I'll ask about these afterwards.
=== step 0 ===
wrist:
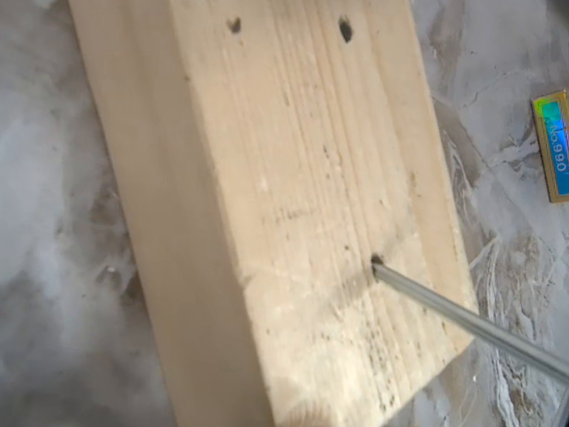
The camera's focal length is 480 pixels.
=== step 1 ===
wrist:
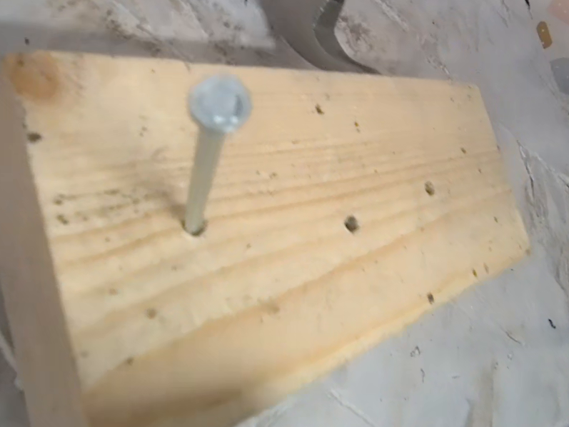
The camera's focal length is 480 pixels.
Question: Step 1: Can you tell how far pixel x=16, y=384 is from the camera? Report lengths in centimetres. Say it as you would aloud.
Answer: Eleven centimetres

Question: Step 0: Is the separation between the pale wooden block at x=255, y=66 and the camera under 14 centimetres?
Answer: Yes

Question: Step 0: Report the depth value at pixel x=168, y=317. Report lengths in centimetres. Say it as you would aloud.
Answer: Eleven centimetres

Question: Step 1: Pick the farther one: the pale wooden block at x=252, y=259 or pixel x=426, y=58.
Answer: Pixel x=426, y=58

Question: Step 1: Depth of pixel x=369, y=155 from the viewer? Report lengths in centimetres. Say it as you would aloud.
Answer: Sixteen centimetres

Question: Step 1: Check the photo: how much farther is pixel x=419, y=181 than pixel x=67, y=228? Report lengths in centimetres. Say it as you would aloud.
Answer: Nine centimetres

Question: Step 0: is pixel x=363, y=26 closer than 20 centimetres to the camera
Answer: Yes

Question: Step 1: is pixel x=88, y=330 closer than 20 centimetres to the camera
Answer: Yes

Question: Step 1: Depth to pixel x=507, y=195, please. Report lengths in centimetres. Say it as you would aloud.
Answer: Twenty-two centimetres

